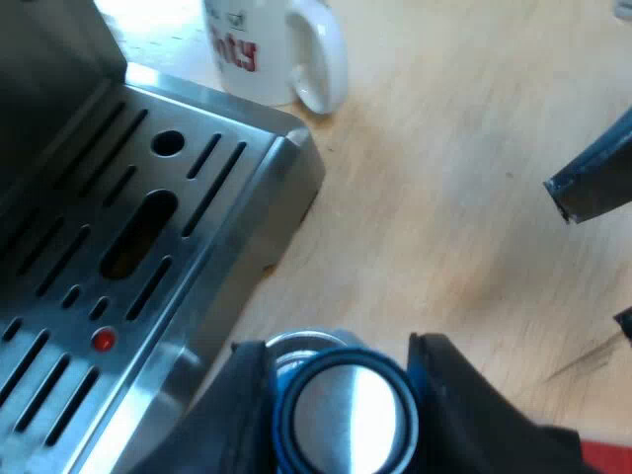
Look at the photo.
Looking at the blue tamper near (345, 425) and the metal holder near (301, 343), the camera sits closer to the blue tamper.
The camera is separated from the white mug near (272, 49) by 0.378 m.
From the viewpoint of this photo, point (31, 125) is 0.314 m away.
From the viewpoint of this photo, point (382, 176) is 0.389 m away.
